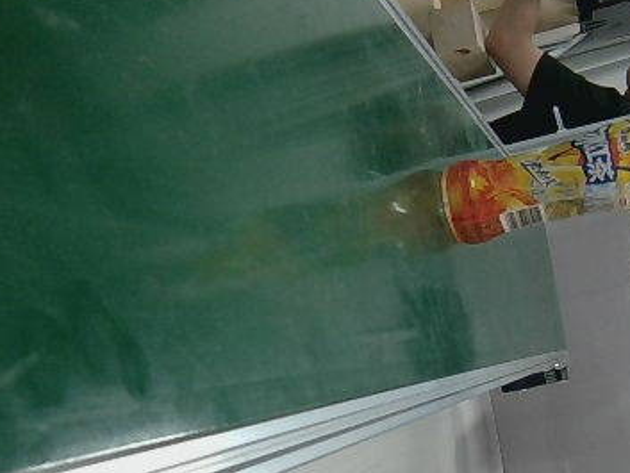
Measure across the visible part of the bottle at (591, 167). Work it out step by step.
Real size ≈ 6.0 cm
Edges: (584, 134), (600, 209)
Size in pixels = √((600 − 584)² + (209 − 134)²) = 77 px
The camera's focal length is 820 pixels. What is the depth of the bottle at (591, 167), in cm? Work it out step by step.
Distance = focal length × real size ÷ size in pixels = 820 × 6.0 ÷ 77 = 63.9 cm
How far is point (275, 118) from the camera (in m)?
0.32
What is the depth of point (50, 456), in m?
0.17
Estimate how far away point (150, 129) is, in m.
0.23
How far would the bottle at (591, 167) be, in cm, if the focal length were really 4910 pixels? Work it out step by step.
Distance = focal length × real size ÷ size in pixels = 4910 × 6.0 ÷ 77 = 382.6 cm
